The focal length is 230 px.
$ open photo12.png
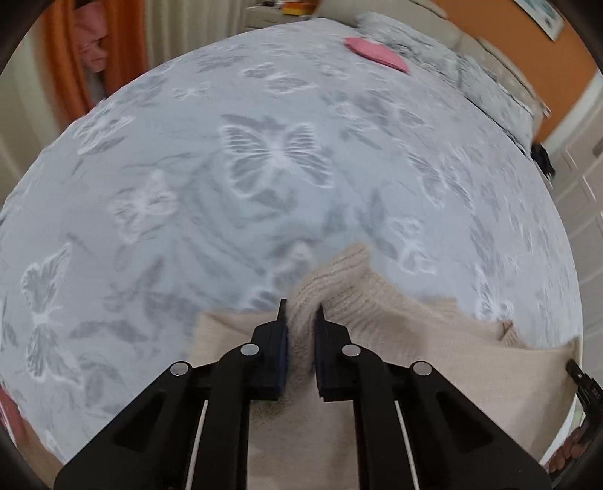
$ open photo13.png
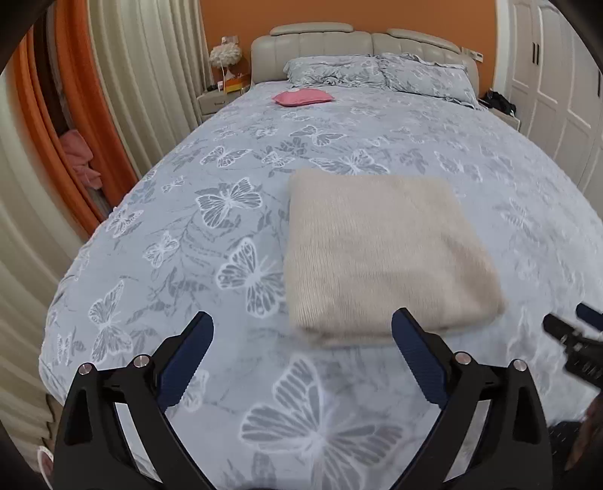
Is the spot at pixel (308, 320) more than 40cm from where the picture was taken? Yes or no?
No
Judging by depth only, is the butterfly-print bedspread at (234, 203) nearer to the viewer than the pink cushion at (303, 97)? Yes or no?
Yes
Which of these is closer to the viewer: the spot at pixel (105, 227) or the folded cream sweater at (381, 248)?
folded cream sweater at (381, 248)
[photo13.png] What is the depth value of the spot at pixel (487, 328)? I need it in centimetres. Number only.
20.3
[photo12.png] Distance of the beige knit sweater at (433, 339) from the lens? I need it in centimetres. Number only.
17.2
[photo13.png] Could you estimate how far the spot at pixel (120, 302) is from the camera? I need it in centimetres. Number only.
26.5
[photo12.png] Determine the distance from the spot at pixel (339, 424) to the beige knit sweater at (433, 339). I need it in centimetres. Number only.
11.1
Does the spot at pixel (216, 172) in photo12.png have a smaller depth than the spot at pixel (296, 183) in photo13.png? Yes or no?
Yes
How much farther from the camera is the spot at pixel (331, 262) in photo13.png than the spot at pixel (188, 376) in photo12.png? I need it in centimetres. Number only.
14.2
